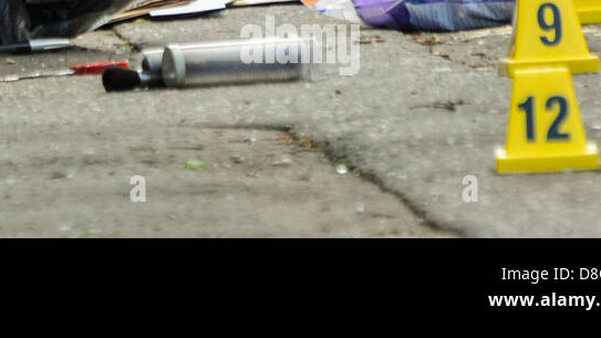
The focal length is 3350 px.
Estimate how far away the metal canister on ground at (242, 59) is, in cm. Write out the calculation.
Edge pixels: (159, 66), (304, 58)
Physical size ≈ 32.1 cm
Size in pixels = √((304 - 159)² + (66 - 58)²) = 145 px
Distance from the camera = focal length · physical size / size in pixels = 3350 · 32.1 / 145 = 741.6 cm
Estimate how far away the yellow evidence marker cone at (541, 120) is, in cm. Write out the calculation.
Edge pixels: (547, 65), (547, 172)
Physical size ≈ 18.0 cm
Size in pixels = 172 - 65 = 107 px
Distance from the camera = focal length · physical size / size in pixels = 3350 · 18.0 / 107 = 563.6 cm
